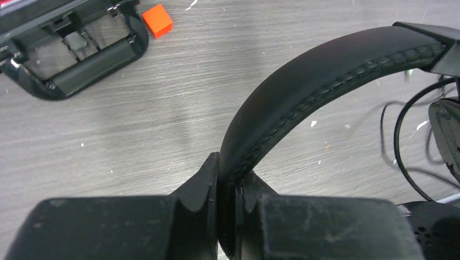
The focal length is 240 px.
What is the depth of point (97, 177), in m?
0.282
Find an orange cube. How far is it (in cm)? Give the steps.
Location: (157, 18)
Endpoints: (148, 27), (168, 15)
Apparent size = sqrt((168 - 148)**2 + (27 - 15)**2) = 23 px
Physical size ~ 2.6 cm
Distance from the camera = focal length * physical size / apparent size = 240 * 2.6 / 23 = 27.1 cm
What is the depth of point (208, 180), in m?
0.099
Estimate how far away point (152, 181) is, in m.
0.300
